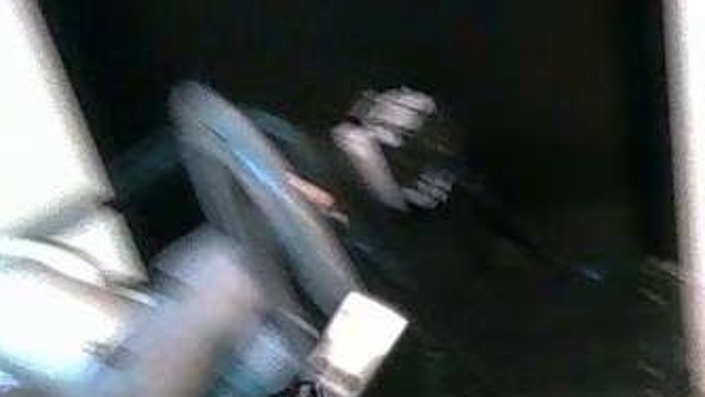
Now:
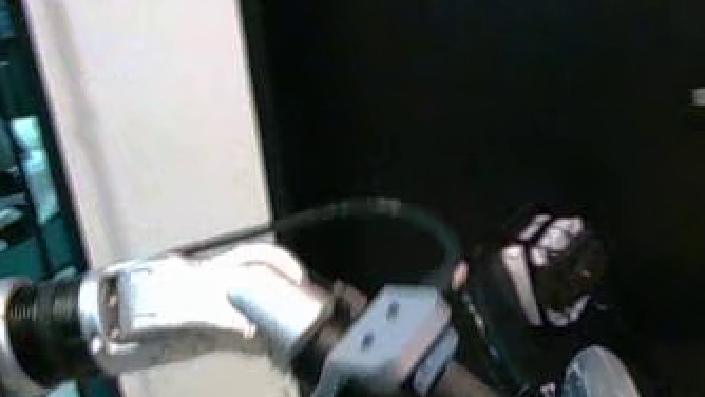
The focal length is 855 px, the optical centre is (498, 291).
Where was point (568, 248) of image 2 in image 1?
[414, 124]
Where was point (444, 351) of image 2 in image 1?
moved
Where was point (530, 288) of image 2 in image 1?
[388, 171]
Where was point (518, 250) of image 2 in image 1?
[365, 133]
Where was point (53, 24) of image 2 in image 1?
out of view
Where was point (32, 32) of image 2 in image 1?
out of view
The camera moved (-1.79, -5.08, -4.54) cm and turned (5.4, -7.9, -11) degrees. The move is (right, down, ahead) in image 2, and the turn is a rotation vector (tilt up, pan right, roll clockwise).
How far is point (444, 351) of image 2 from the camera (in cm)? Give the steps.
Match in image 1: it moved, so can't triangulate
Depth ≈ 39.1 cm
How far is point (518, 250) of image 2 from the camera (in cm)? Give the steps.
Match in image 1: (365, 133)
Lens distortion: small
With the camera's turn undone = (365, 133) rotated by (-5.4, 7.9, 11) degrees = (508, 205)
Disparity in y = 205 - 250 = -45 px
Pixels from centre = 205 - 291 = -86 px
Depth = (focal length · move down - pixels from centre · move ahead) / disparity = (855 · (-5.08) - (-86) · (-4.54)) / (-45) = (-4343.4 - 390.44) / (-45) = -4733.84 / (-45) = 105.2 cm
